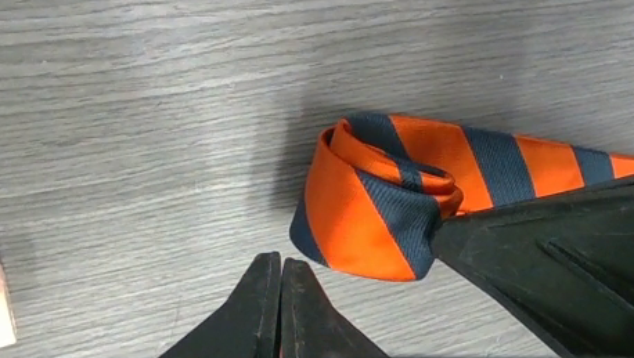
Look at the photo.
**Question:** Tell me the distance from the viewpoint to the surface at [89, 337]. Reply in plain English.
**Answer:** The range from the camera to the surface at [89, 337] is 20.5cm.

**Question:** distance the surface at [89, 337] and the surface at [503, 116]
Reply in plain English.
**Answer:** A straight line from the surface at [89, 337] to the surface at [503, 116] would be 18.3cm long.

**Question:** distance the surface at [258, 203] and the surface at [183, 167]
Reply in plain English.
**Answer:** The segment joining the surface at [258, 203] and the surface at [183, 167] has a length of 3.1cm.

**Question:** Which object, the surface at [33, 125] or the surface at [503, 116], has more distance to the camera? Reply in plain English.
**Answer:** Comparing the surface at [503, 116] and the surface at [33, 125], the more distant object is the surface at [503, 116].

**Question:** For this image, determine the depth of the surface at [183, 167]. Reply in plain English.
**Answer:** The surface at [183, 167] has a depth from the camera of 20.2cm.

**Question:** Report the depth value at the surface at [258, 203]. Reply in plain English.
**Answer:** The estimated depth of the surface at [258, 203] from the camera is 21.7cm.

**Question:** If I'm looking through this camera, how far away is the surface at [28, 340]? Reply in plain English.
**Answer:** The depth of the surface at [28, 340] is 19.6cm.

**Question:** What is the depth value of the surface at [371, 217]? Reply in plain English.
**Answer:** Judging by eye, the surface at [371, 217] is 19.3cm from the camera.

